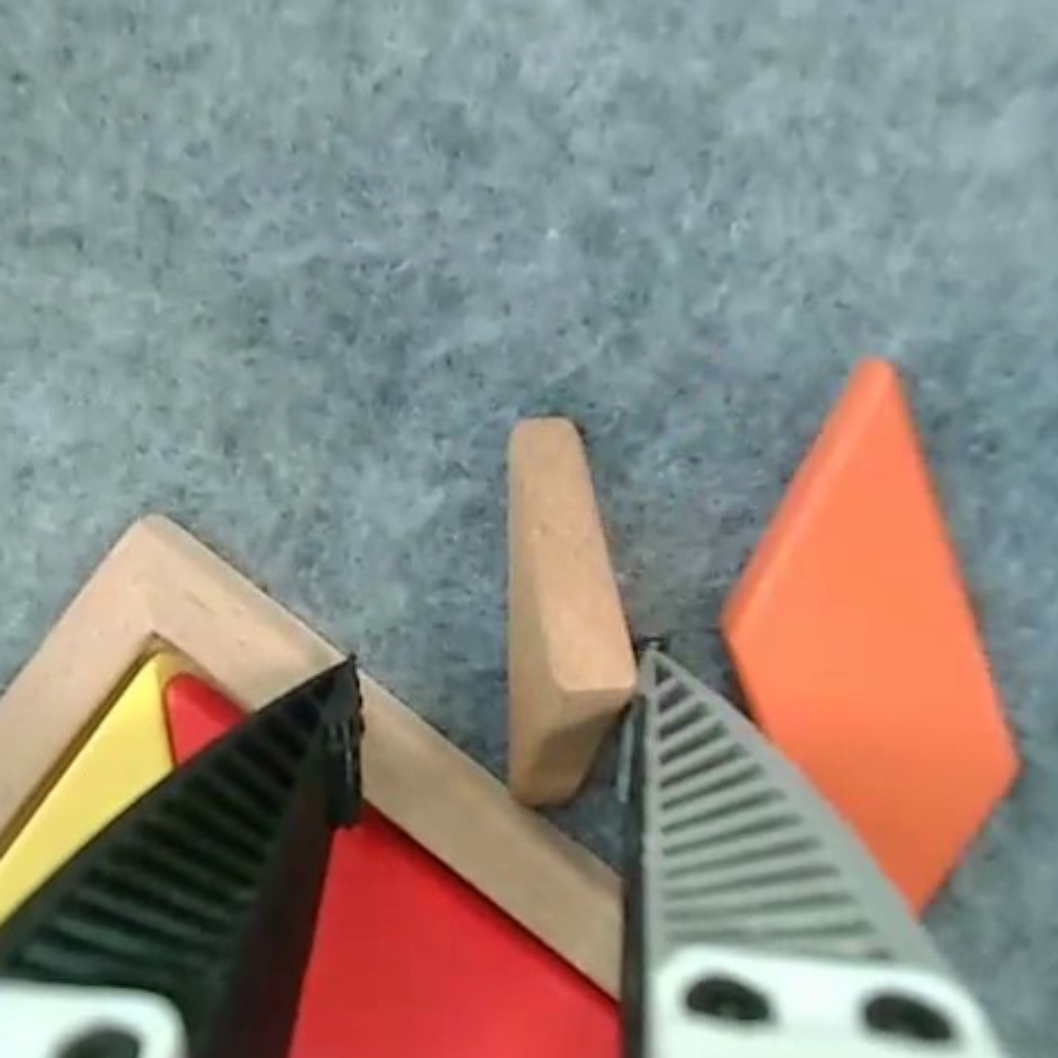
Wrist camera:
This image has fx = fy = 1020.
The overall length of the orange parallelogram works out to 0.050 meters.
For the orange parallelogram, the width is 0.025 meters.
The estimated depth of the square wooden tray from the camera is 0.121 meters.
